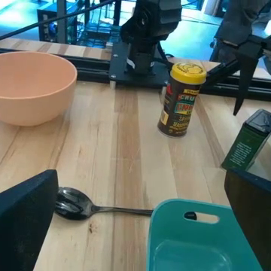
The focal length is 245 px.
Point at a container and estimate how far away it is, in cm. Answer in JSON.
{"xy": [250, 139], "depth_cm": 30.3}
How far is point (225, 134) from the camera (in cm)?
41.7
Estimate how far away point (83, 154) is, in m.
0.341
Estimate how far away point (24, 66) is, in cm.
40.1
